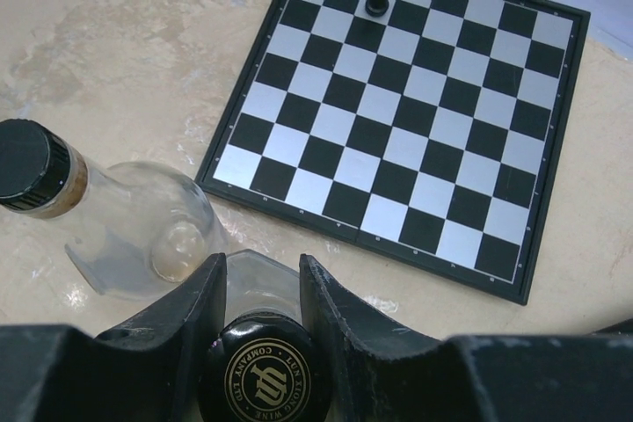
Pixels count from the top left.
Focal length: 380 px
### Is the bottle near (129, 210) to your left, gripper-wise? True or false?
true

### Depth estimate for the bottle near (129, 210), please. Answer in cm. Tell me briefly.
Around 17.8 centimeters.

